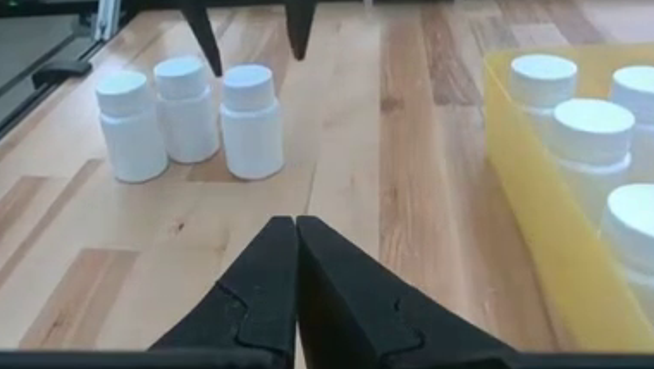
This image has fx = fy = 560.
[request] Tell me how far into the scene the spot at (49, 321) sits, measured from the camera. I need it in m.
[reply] 0.281 metres
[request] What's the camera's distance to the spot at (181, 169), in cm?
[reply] 39.7 centimetres
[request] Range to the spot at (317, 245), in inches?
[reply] 3.6 inches
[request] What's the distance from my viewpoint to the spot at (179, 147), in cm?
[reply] 39.4 centimetres
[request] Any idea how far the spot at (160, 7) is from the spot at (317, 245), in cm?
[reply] 72.4 centimetres
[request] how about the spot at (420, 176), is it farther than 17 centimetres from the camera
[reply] yes
